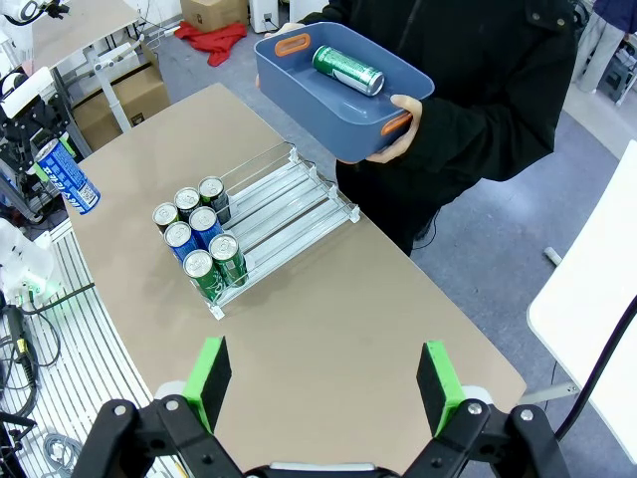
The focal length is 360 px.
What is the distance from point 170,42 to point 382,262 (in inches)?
119.31

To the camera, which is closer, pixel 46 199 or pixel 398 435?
pixel 398 435

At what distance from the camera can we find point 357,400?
2.021ft

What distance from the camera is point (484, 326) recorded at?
1591 mm

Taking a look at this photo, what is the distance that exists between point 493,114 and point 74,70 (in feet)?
9.588

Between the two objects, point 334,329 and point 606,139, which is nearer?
point 334,329

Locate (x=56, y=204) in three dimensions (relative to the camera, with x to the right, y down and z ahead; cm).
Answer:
(-159.3, -26.1, 176.0)

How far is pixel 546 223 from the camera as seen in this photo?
1.860 metres

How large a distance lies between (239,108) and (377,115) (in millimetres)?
537

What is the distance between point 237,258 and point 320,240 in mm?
214

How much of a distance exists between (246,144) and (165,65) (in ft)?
7.363

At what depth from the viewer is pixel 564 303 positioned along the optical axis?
27.96 inches

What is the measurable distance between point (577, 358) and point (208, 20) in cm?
319.9

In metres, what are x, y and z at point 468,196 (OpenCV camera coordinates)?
(0.868, -0.294, 1.931)

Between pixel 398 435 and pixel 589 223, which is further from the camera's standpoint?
pixel 589 223

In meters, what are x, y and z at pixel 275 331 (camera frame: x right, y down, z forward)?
(-0.082, 0.161, 0.676)

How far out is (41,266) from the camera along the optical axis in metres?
0.803

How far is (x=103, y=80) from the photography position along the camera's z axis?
4.856 feet

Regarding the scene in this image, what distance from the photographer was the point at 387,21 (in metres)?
0.581

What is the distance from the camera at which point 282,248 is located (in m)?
0.755

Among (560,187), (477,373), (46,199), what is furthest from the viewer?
(560,187)

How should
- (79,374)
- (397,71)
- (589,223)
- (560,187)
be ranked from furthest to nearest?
(560,187)
(589,223)
(79,374)
(397,71)

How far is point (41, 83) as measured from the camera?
0.313m
